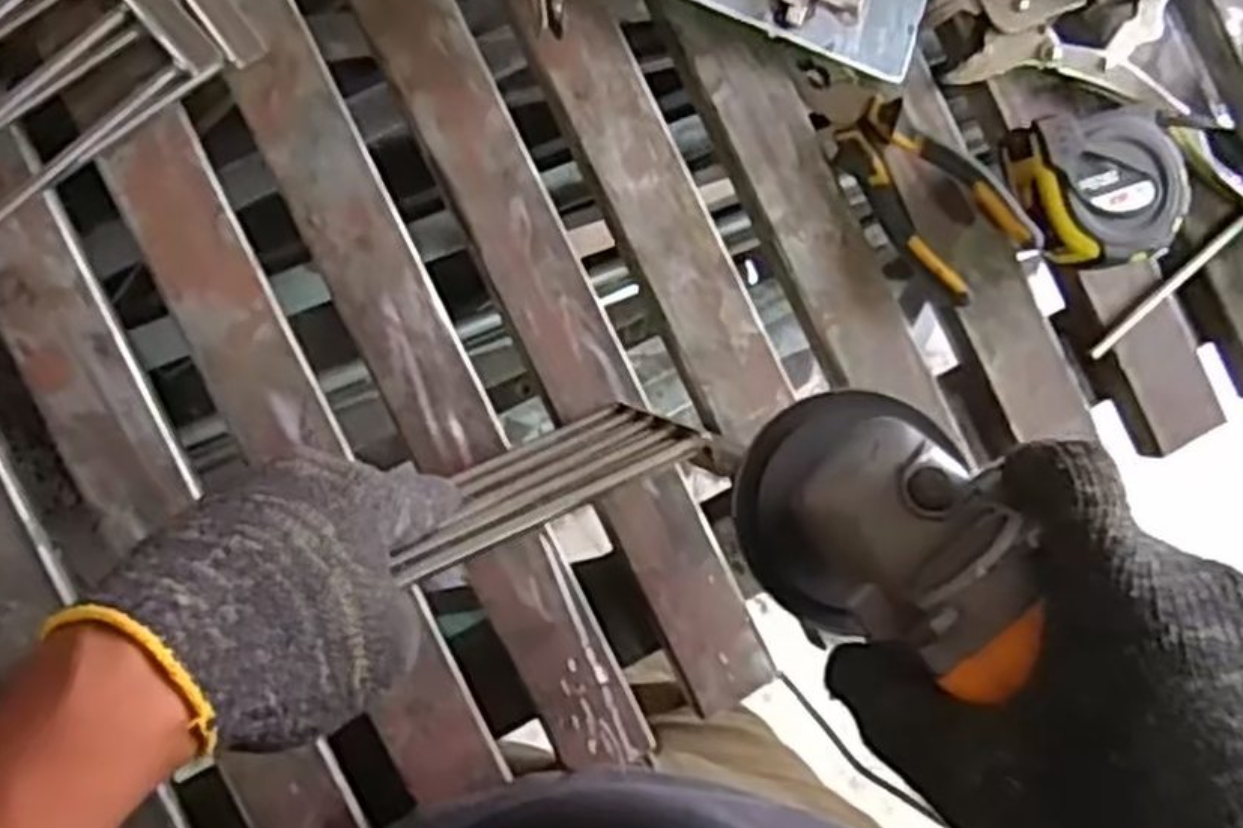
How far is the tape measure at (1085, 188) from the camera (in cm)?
57.7
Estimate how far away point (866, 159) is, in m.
0.55
